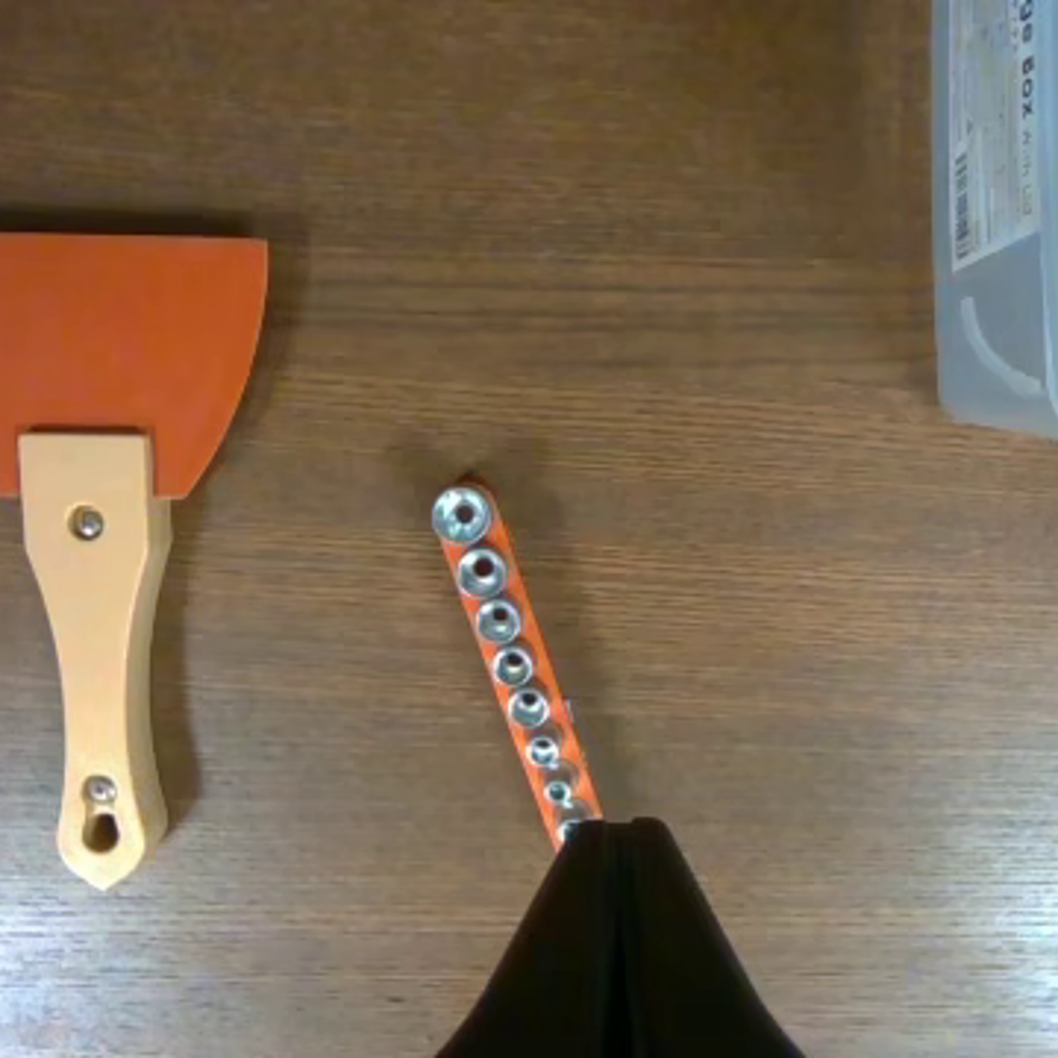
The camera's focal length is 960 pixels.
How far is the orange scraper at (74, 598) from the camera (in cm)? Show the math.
True size ≈ 17.4 cm
Endpoints: (70, 865), (81, 236)
Size in the image = √((81 − 70)² + (865 − 236)²) = 629 px
Distance = focal length × true size ÷ size in the image = 960 × 17.4 ÷ 629 = 26.6 cm
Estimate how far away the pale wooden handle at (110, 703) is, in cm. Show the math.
True size ≈ 12.3 cm
Endpoints: (89, 437), (125, 873)
Size in the image = √((125 − 89)² + (873 − 437)²) = 437 px
Distance = focal length × true size ÷ size in the image = 960 × 12.3 ÷ 437 = 27.0 cm
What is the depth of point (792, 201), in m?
0.273
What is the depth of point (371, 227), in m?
0.269
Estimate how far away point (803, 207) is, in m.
0.273
